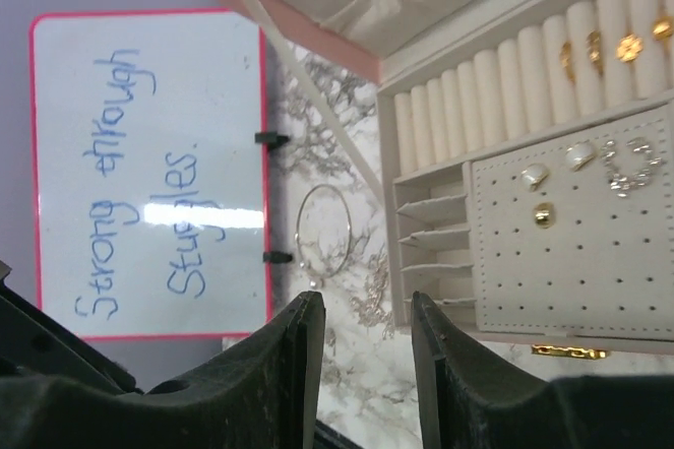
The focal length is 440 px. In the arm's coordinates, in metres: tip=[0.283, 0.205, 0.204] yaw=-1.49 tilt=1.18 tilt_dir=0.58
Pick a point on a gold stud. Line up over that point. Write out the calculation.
Gold stud: at (628, 50)
Spot straight below the gripper: (538, 292)
Error right in the image: about 0.047 m
Error up in the image: about 0.109 m
Image right, in the arm's axes = (cos(yaw), sin(yaw)) = (cos(-1.49), sin(-1.49)) = (0.081, -0.997)
Image up, in the arm's axes = (-sin(yaw), cos(yaw)) = (0.997, 0.081)
Move = error right * image right + error up * image up = 0.047 * (0.081, -0.997) + 0.109 * (0.997, 0.081) = (0.112, -0.038) m
Goal = tip + move = (0.283, 0.205) + (0.112, -0.038) = (0.395, 0.167) m
Distance to move = sqrt(0.112^2 + (-0.038)^2) = 0.118 m
Lined up before the move (within 0.02 m)? 0.118 >= 0.02, so no
